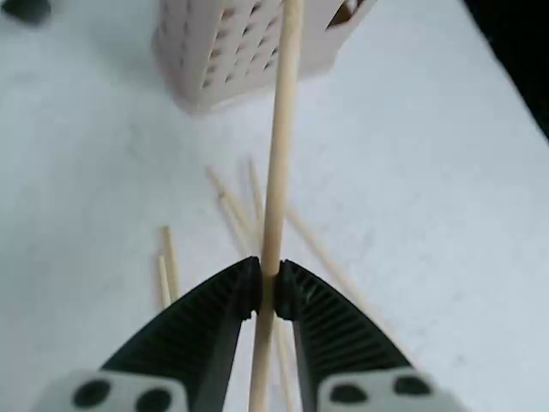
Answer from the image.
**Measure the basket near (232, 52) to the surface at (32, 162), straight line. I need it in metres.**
About 0.143 m.

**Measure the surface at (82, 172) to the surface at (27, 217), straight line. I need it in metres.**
About 0.042 m.

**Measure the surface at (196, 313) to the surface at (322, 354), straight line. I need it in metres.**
About 0.034 m.

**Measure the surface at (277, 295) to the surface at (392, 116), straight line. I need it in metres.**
About 0.265 m.

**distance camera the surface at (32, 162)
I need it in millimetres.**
About 244 mm.

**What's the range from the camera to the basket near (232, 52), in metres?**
About 0.230 m.

